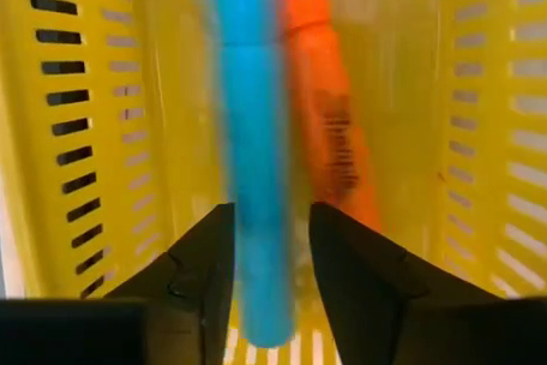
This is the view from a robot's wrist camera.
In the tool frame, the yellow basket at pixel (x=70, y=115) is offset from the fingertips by 0.048 meters left, 0.034 meters up and 0.012 meters back.
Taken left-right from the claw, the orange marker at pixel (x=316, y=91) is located 0.009 meters right.
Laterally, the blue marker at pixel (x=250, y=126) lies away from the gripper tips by 0.008 meters left.
